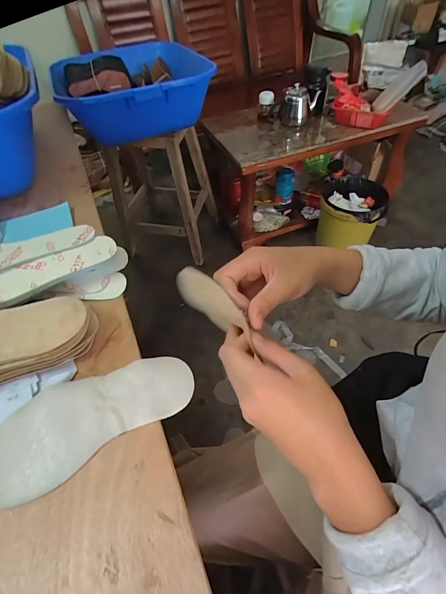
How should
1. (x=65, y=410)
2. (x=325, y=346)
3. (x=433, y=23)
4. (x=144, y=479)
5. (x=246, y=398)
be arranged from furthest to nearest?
(x=433, y=23) > (x=325, y=346) > (x=65, y=410) > (x=144, y=479) > (x=246, y=398)

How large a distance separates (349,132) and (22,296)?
1232mm

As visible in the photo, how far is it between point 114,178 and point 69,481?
1.275m

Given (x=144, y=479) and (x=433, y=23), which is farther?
(x=433, y=23)

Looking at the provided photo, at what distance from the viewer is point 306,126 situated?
1196 mm

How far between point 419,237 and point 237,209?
0.914 meters

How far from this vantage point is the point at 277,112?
121.5cm

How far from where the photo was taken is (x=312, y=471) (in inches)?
8.55

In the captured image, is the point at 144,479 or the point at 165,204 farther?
the point at 165,204

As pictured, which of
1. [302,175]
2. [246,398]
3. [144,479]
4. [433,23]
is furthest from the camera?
[433,23]

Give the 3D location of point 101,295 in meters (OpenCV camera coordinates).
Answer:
(-0.180, -0.002, 0.435)

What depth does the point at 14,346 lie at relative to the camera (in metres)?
0.336

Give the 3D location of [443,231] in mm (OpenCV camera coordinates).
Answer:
(1082, -323, 1451)

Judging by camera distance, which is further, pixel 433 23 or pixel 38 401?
pixel 433 23

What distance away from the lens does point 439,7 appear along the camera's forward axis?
1.541m

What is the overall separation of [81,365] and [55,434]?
0.083 meters

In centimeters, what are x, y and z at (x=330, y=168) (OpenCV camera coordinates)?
(54.6, -65.4, 150.4)

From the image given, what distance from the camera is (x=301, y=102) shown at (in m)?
1.150

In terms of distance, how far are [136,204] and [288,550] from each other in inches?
61.58

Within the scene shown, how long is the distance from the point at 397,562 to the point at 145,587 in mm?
193

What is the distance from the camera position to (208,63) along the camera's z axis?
1016 mm

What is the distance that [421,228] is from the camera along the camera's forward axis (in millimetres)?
1470

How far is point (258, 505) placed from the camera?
1.298 feet
